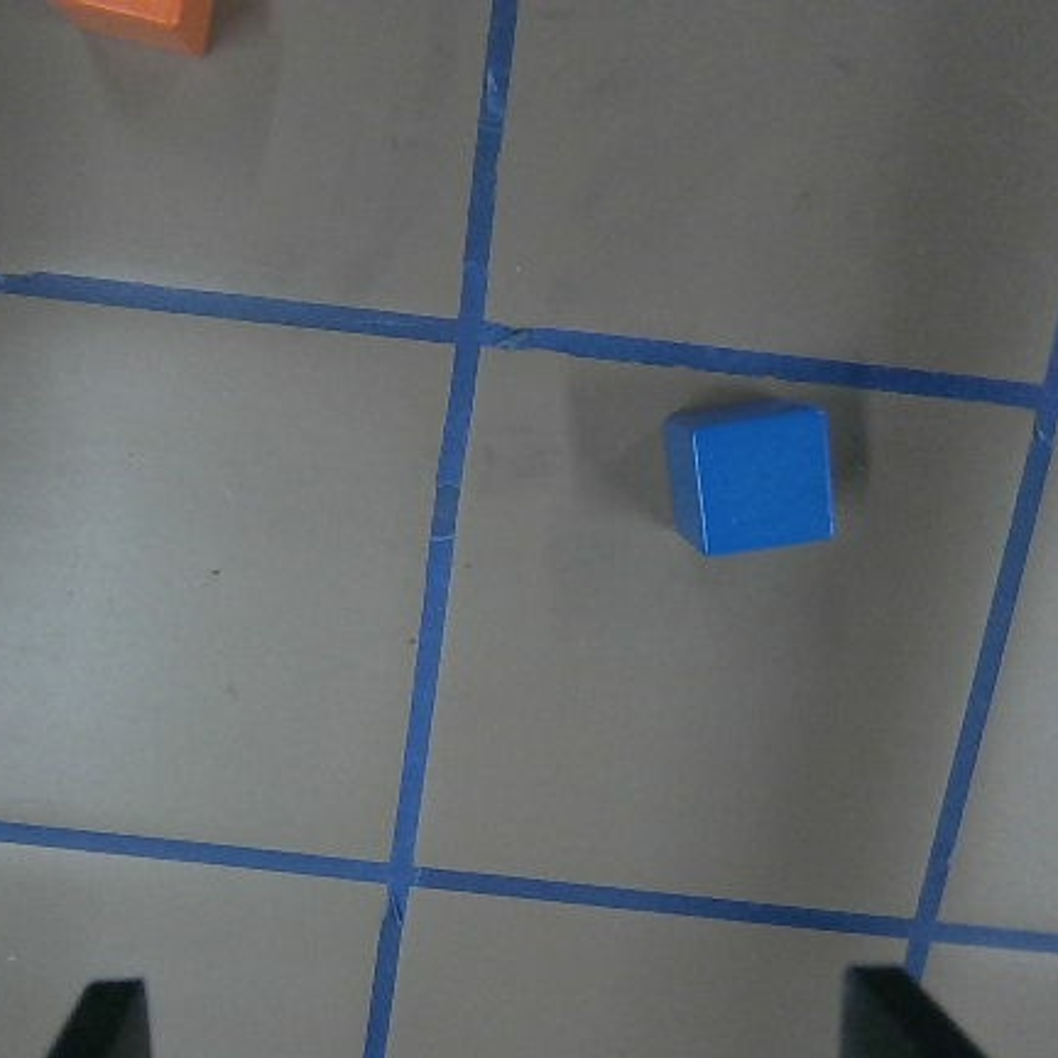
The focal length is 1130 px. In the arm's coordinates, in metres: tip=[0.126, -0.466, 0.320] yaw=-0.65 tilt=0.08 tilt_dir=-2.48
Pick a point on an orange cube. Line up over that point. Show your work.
Orange cube: at (172, 35)
Spot straight below the gripper: (451, 591)
Offset right in the picture ≈ -0.097 m
Offset up in the picture ≈ 0.212 m
Picture right, in the arm's axes = (cos(yaw), sin(yaw)) = (cos(-0.65), sin(-0.65)) = (0.796, -0.605)
Picture up, in the arm's axes = (-sin(yaw), cos(yaw)) = (0.605, 0.796)
Move = offset right · picture right + offset up · picture up = -0.097 · (0.796, -0.605) + 0.212 · (0.605, 0.796) = (0.051, 0.227) m
Goal = tip + move = (0.126, -0.466) + (0.051, 0.227) = (0.177, -0.239) m
Distance to move = √(0.051² + 0.227²) = 0.233 m
Lined up already (within 0.02 m)? 0.233 ≥ 0.02, so no
